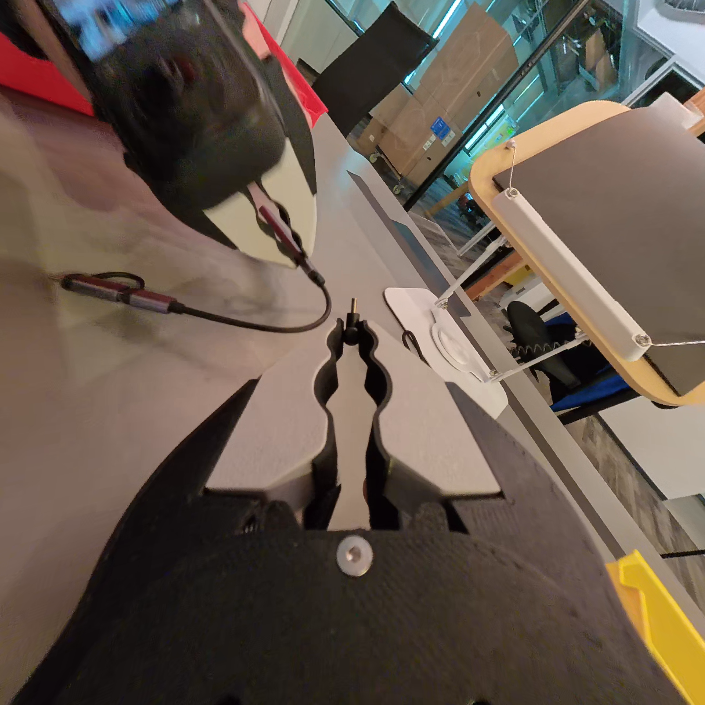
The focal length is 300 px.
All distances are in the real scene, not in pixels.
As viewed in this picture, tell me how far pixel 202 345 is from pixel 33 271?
0.295ft

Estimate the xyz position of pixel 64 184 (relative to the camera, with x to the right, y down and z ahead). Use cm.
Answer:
(-19.3, -11.3, 19.8)

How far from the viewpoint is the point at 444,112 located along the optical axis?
3.10 meters

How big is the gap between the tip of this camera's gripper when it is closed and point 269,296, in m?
0.14

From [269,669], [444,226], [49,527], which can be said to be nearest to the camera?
[269,669]

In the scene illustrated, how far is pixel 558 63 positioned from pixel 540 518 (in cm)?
642.4

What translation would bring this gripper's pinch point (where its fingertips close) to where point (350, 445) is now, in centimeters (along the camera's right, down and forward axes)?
(-0.2, 8.6, 7.4)

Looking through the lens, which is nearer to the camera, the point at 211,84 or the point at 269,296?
the point at 211,84

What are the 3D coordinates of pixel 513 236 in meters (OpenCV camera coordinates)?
(0.176, -0.127, 0.324)

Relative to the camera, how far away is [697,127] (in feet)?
5.91

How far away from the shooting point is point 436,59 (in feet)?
10.22

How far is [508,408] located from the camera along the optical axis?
45.5cm

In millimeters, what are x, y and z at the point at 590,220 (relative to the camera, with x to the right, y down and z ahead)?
(254, -141, 316)

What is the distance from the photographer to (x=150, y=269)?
20.3cm

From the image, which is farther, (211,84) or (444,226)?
(444,226)

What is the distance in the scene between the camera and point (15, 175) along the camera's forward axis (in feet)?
0.59

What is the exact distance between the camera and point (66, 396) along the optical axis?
0.455 feet

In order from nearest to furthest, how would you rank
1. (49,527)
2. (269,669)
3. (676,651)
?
(269,669) < (49,527) < (676,651)

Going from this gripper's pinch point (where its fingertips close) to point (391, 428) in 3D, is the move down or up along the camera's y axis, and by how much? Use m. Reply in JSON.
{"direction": "down", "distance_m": 0.035}

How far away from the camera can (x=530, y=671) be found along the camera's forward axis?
39mm

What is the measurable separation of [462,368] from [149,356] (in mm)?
365

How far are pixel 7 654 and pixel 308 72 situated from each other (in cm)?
614.6

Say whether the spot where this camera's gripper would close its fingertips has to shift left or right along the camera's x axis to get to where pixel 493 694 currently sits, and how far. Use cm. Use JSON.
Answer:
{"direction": "right", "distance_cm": 1.7}

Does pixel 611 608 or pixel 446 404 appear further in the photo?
pixel 446 404

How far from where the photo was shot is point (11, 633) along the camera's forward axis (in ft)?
0.32

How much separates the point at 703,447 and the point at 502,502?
5.03 metres

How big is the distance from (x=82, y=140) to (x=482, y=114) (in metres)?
1.89
